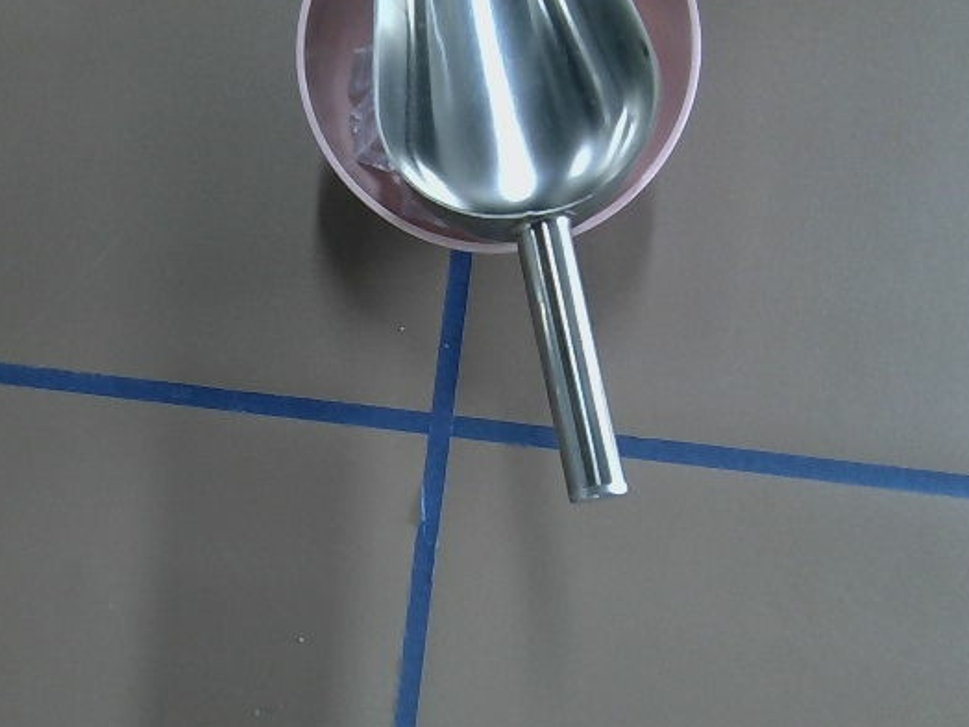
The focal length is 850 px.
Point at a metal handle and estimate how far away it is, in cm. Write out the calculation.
Pixel: (572, 365)
Edge pixels: (540, 222), (599, 497)
Apparent span = √((599 - 540)² + (497 - 222)²) = 281 px
Physical span ≈ 9.3 cm
Depth = focal length × physical span / apparent span = 850 × 9.3 / 281 = 28.1 cm
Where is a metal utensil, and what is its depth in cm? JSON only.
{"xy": [513, 97], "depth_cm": 30.0}
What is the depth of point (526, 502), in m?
0.382
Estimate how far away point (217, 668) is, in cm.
38.9
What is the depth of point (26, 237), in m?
0.396
